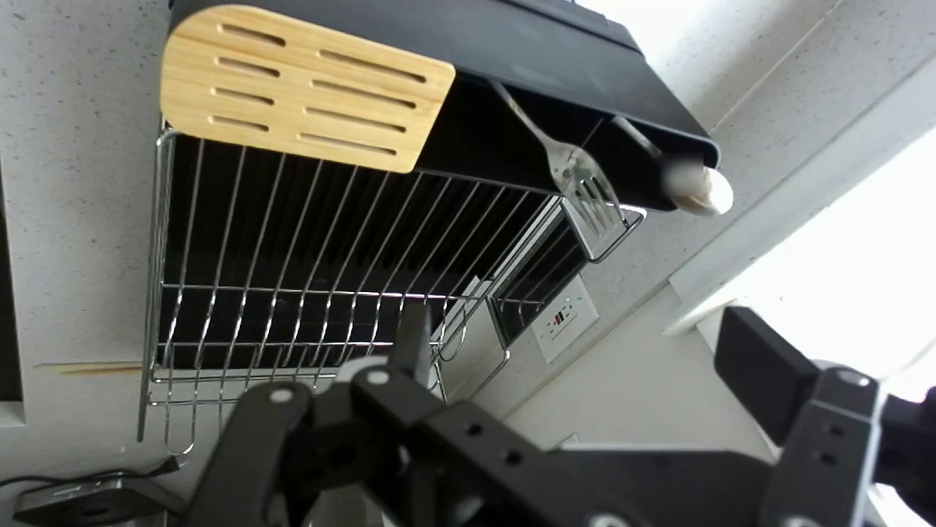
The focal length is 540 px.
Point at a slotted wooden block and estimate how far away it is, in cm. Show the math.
Position in the image: (281, 85)
Edge pixels: (162, 60), (438, 111)
Size in the image = √((438 − 162)² + (111 − 60)²) = 281 px
True size ≈ 10.9 cm
Distance = focal length × true size / size in the image = 540 × 10.9 / 281 = 20.9 cm
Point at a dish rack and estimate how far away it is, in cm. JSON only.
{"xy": [303, 242], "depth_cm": 44.1}
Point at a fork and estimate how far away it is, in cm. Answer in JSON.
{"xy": [580, 180], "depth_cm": 30.5}
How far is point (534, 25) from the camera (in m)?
0.317
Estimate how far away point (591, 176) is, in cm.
30.1
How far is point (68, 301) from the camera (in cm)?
54.1
